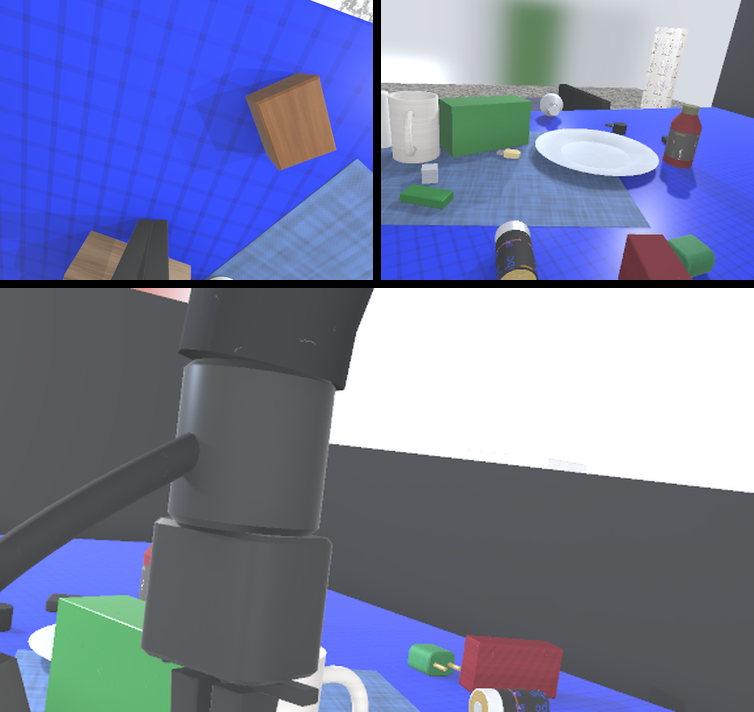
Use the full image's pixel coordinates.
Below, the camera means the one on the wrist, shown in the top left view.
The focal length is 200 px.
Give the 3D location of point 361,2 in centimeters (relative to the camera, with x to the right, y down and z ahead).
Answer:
(60.1, -47.3, 70.0)

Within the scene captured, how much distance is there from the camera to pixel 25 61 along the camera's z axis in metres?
0.10

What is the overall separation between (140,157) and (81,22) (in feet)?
0.23

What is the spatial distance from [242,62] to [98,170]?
0.324ft

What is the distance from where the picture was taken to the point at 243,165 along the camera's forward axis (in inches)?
4.56

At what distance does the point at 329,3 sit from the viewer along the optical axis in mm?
705

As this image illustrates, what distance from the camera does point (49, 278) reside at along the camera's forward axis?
15.6 centimetres

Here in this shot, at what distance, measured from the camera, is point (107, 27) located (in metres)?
0.09

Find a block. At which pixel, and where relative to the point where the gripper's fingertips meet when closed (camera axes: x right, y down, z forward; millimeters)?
[292, 120], offset (66, -67, -48)

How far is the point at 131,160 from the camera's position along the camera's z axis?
117 millimetres

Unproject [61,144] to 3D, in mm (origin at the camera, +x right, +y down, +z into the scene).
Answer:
(-71, 2, 115)

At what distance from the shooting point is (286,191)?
12.1cm

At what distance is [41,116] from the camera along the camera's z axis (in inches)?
4.33

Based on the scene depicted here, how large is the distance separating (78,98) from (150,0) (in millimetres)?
59
